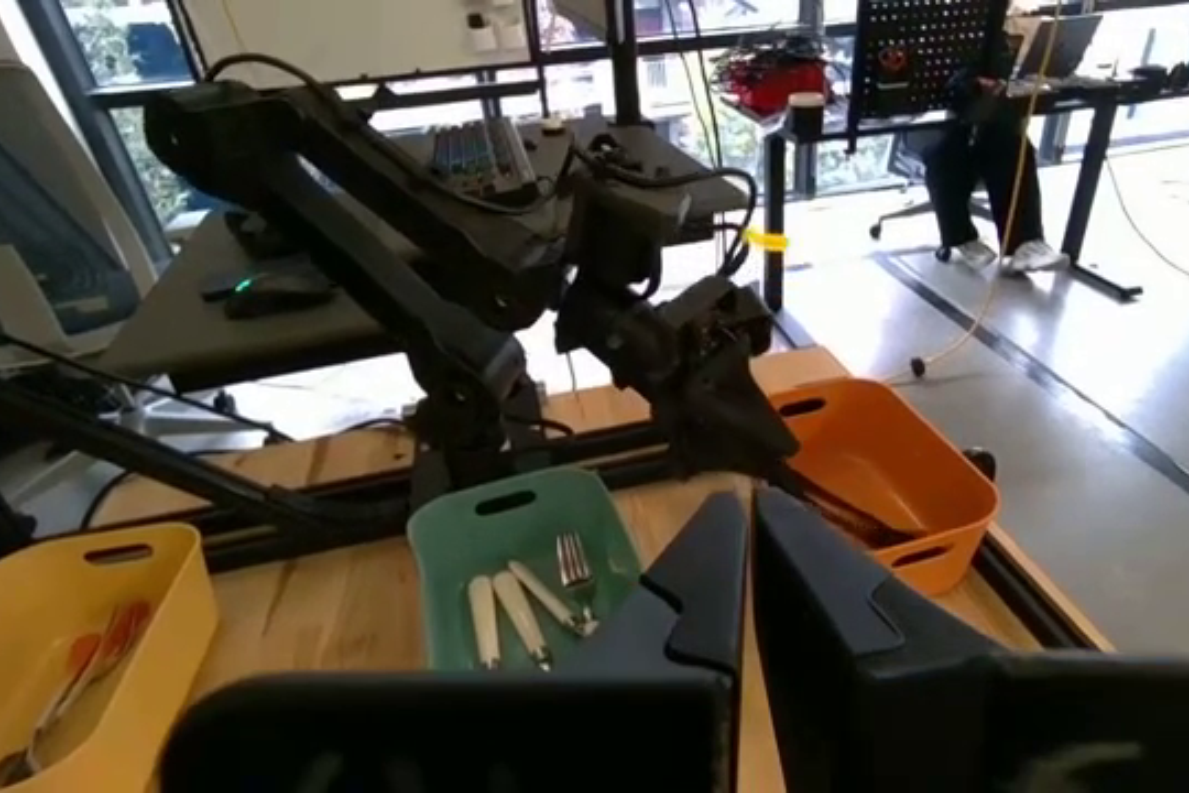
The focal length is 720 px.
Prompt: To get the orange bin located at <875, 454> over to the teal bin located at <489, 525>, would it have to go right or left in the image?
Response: left

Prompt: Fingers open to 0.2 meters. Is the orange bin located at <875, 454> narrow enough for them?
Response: Yes

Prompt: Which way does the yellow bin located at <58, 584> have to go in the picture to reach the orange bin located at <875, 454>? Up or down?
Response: up

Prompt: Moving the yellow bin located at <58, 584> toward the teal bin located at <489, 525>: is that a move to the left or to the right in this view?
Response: right

